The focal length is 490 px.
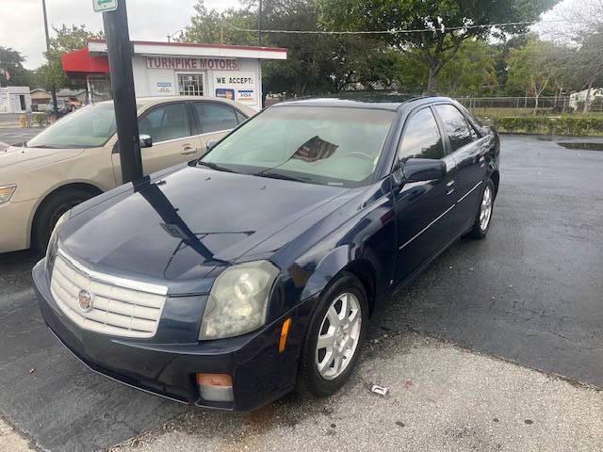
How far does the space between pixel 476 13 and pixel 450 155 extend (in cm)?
1787

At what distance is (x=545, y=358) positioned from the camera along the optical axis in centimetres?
304

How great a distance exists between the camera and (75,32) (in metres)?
33.5

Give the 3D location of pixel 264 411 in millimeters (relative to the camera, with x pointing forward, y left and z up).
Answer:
(2555, 196, -979)

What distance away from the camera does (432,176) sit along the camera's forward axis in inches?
128

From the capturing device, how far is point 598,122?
18312 mm

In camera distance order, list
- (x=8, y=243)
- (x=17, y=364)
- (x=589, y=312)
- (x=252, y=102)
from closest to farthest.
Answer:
(x=17, y=364), (x=589, y=312), (x=8, y=243), (x=252, y=102)

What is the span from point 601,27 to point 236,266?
100 ft

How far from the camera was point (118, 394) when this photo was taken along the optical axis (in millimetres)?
2719

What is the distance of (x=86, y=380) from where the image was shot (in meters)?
2.85

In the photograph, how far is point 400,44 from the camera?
2278cm

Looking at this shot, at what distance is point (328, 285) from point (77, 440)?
1.44 m

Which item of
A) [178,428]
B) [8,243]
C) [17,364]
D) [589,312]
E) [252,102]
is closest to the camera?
[178,428]

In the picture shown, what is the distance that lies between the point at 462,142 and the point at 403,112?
1.17 metres

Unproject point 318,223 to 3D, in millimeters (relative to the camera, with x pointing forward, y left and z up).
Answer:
(2549, -91, 12)

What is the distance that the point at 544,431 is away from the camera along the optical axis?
2.40 m

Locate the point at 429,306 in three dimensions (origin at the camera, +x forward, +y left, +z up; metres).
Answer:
(3.76, -0.99, -0.62)

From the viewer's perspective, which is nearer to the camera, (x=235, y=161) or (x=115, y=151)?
(x=235, y=161)

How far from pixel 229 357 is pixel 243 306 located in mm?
224

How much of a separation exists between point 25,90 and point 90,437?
225ft

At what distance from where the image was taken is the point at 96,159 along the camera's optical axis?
5000mm

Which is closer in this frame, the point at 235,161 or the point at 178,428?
the point at 178,428

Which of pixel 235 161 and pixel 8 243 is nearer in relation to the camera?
pixel 235 161
